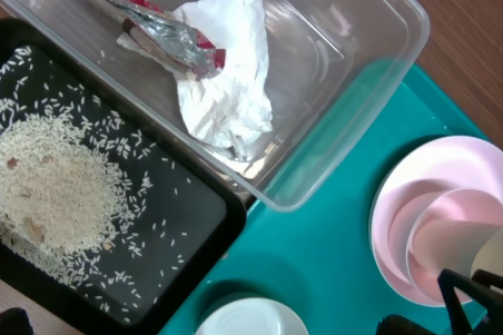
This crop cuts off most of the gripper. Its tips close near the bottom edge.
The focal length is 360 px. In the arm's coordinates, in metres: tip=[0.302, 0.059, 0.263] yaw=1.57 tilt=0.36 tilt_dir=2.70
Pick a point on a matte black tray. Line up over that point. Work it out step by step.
Matte black tray: at (10, 33)
Going straight down, the gripper lands at: (161, 200)
Offset right in the picture ≈ -0.133 m
Offset up in the picture ≈ 0.149 m
Picture right, in the arm's axes = (cos(yaw), sin(yaw)) = (cos(1.57), sin(1.57)) = (0.001, 1.000)
Picture up, in the arm's axes = (-sin(yaw), cos(yaw)) = (-1.000, 0.001)
Move = offset right × picture right + offset up × picture up = -0.133 × (0.001, 1.000) + 0.149 × (-1.000, 0.001) = (-0.149, -0.133) m
Goal = tip + move = (0.302, 0.059) + (-0.149, -0.133) = (0.153, -0.074) m
Distance to move = √((-0.149)² + (-0.133)²) = 0.200 m
Lined up before moving (within 0.02 m)? 0.200 ≥ 0.02, so no
